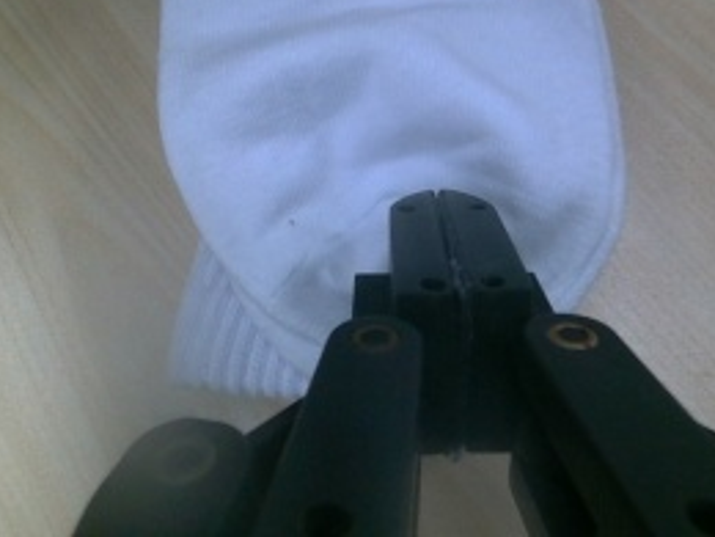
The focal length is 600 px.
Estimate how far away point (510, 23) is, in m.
0.123
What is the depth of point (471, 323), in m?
0.067
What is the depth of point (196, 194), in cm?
12.0
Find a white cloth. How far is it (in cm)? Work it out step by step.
Pixel: (386, 67)
Edge pixels: (163, 136), (617, 136)
Span in pixels = 617 - 163 = 454 px
Real span ≈ 9.2 cm
Distance = focal length × real span / span in pixels = 600 × 9.2 / 454 = 12.2 cm
